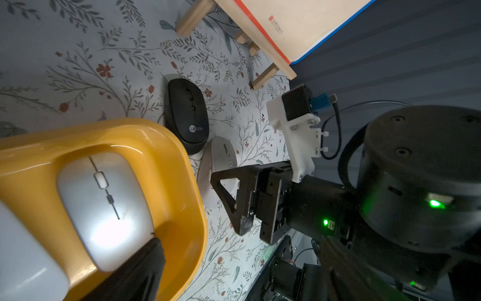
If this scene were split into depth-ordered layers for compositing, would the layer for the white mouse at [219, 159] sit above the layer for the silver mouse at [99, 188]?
no

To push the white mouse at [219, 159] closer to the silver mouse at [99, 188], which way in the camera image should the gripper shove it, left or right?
left

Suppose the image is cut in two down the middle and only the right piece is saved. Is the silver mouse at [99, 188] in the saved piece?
no

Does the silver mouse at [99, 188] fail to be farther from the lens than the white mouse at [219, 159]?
yes

